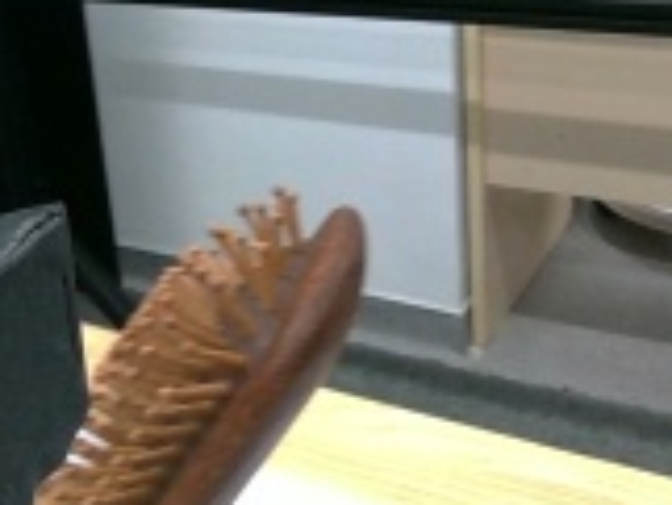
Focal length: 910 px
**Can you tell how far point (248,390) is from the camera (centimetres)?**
The camera is 18.7 centimetres from point (248,390).

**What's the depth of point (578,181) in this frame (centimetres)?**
Maybe 143.4 centimetres.

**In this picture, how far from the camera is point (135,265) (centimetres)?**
That's 189.5 centimetres.

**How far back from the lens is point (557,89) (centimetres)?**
Roughly 138.0 centimetres.

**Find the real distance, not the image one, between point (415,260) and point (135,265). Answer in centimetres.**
61.7 centimetres or so.

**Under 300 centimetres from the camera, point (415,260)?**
yes

